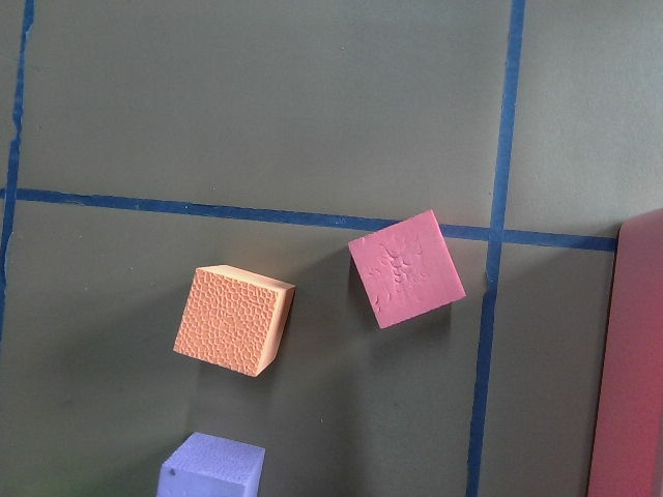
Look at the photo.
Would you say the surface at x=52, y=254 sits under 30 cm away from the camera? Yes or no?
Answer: no
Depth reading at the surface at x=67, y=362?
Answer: 39.7 cm
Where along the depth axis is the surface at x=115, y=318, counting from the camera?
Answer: 39.4 cm
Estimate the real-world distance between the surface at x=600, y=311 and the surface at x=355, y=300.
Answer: 18.2 cm
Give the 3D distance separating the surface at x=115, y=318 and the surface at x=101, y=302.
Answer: 1.8 cm
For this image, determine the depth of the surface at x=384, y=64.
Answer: 37.3 cm
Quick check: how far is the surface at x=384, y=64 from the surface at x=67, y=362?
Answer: 35.4 cm
